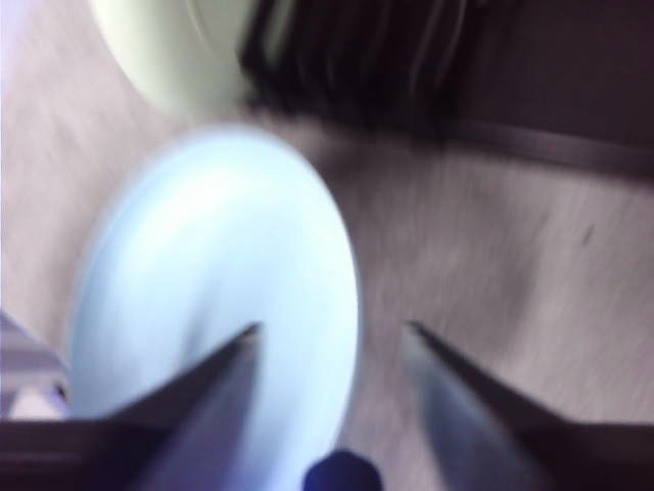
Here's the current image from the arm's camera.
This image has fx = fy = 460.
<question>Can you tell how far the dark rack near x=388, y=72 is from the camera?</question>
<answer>33.4cm</answer>
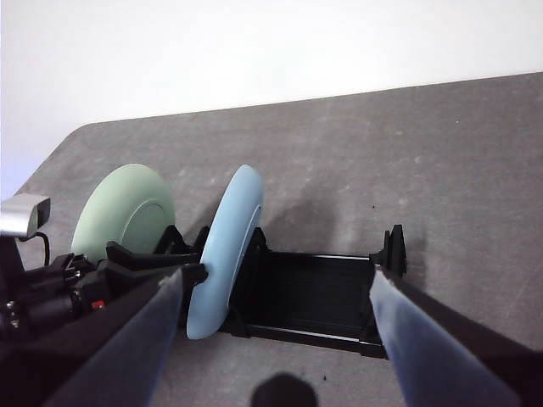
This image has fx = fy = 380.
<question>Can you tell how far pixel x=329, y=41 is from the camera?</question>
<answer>69.8cm</answer>
